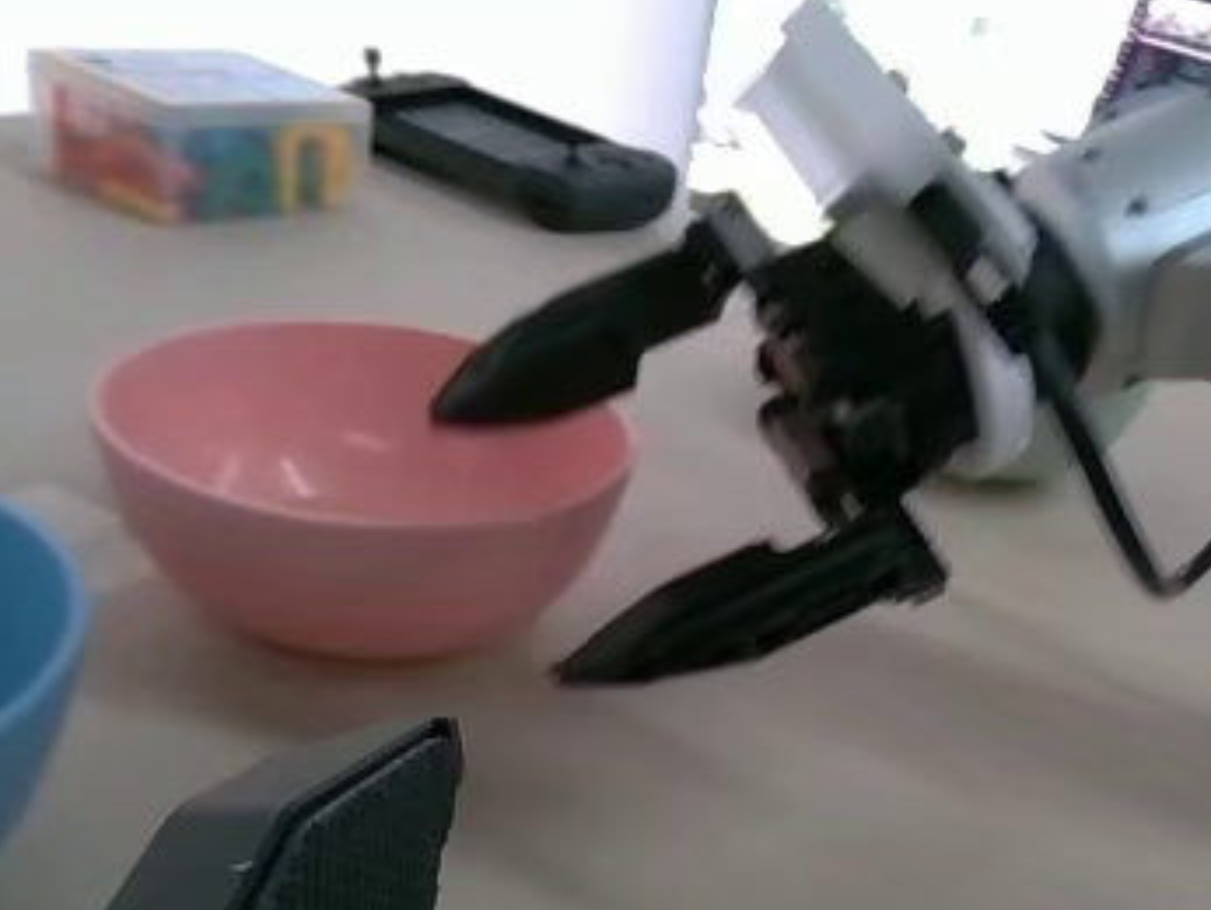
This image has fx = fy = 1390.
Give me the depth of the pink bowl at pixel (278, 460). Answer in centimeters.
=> 39.2 centimeters.
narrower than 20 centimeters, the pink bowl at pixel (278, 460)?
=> Yes.
